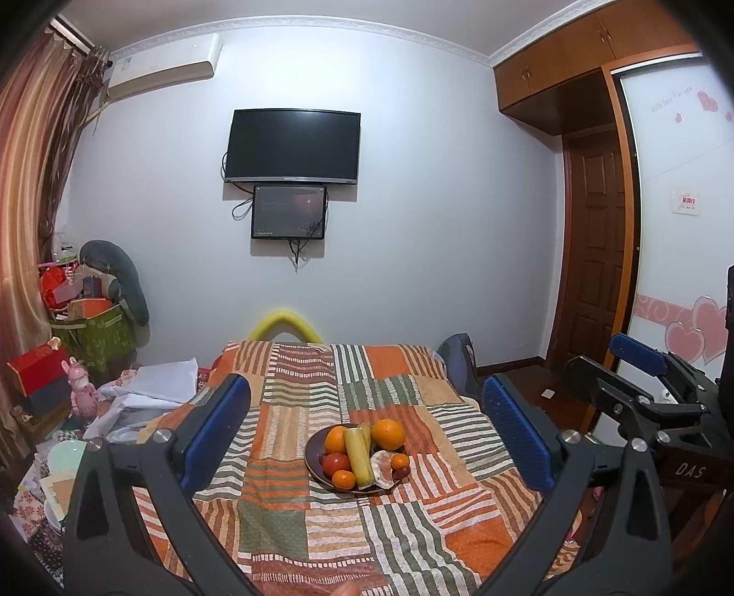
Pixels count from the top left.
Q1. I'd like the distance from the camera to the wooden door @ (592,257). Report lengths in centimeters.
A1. Roughly 159.4 centimeters.

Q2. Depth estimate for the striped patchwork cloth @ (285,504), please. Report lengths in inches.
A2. Somewhere near 13.3 inches.

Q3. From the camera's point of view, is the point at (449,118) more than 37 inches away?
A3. yes

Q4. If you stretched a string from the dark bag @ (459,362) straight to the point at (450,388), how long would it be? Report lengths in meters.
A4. Just about 0.905 meters.

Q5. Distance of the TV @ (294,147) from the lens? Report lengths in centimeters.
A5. Looks like 131.4 centimeters.

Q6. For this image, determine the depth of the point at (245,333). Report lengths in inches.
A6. About 59.7 inches from the camera.

